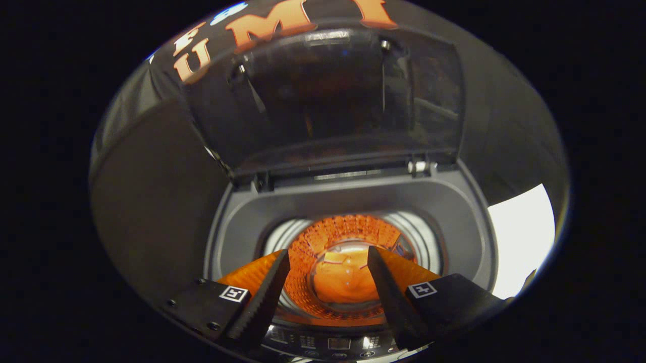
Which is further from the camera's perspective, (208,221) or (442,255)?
(208,221)

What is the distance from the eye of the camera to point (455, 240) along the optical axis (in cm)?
17.3

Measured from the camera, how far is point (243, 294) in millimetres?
64

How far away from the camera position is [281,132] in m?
0.227

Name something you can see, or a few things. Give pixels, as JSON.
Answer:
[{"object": "round drum", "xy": [348, 237]}, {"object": "top-loading washing machine", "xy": [353, 193]}]

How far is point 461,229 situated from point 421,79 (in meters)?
0.242

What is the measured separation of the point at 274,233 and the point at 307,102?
0.231 m

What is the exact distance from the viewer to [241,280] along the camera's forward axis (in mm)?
85

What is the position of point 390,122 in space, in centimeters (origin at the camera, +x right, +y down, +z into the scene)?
(9.1, -10.9, 20.9)

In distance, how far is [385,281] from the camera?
9.0cm

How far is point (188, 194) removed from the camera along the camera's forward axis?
0.199 m

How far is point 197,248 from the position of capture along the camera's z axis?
0.192 meters

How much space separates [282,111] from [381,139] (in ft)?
0.494

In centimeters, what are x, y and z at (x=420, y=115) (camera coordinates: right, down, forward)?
(13.6, -12.2, 19.3)

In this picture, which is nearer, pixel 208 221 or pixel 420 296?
pixel 420 296

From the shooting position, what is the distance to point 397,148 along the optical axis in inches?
8.97

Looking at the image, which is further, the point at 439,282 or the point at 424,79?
the point at 424,79
